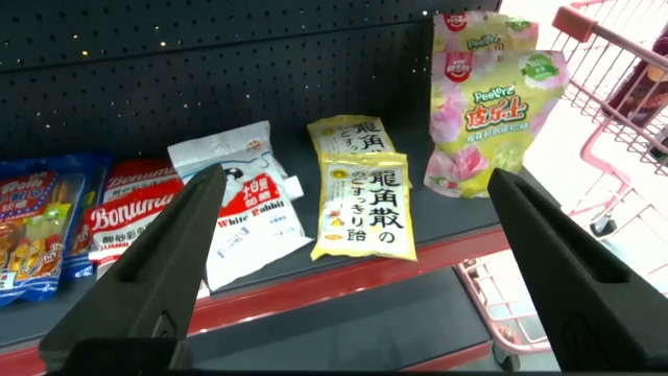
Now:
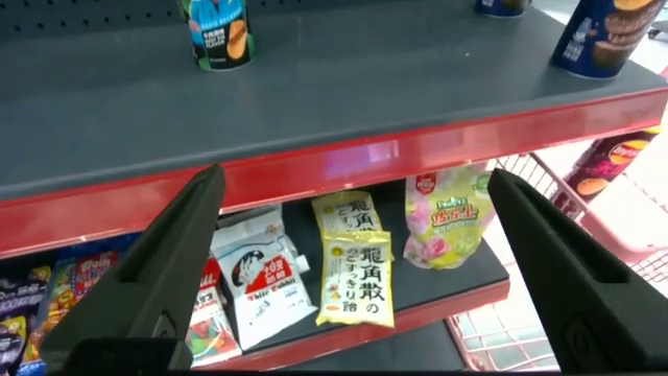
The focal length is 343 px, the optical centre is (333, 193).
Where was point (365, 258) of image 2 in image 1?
[376, 181]
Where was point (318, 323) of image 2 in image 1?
[314, 257]
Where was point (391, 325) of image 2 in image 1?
[413, 258]
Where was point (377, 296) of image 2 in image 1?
[392, 223]
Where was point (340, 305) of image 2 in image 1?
[344, 233]
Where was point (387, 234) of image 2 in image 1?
[403, 156]
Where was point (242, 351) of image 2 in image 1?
[211, 292]
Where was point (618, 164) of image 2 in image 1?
out of view
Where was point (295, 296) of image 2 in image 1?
[284, 222]
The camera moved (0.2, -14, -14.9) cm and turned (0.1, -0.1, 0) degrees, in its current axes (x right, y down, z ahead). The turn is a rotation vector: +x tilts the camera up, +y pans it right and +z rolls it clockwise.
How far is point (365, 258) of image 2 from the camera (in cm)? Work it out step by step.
In image 1: (376, 181)
Lens distortion: small
Without the rotation = (376, 181) rotated by (-0.1, 0.1, 0) degrees = (377, 182)
Parallax in y = 182 - 258 = -76 px
Pixels from centre = 182 - 193 = -11 px
Depth = (focal length * move down - pixels from centre * move ahead) / parallax = (343 * (-14) - (-11) * (-14.9)) / (-76) = (-4802 - 163.9) / (-76) = -4965.9 / (-76) = 65.3 cm
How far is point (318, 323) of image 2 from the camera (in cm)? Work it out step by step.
In image 1: (314, 257)
Lens distortion: small
Without the rotation = (314, 257) rotated by (-0.1, 0.1, 0) degrees = (315, 258)
Parallax in y = 258 - 323 = -65 px
Pixels from centre = 258 - 193 = 65 px
Depth = (focal length * move down - pixels from centre * move ahead) / parallax = (343 * (-14) - 65 * (-14.9)) / (-65) = (-4802 - (-968.5)) / (-65) = -3833.5 / (-65) = 59.0 cm
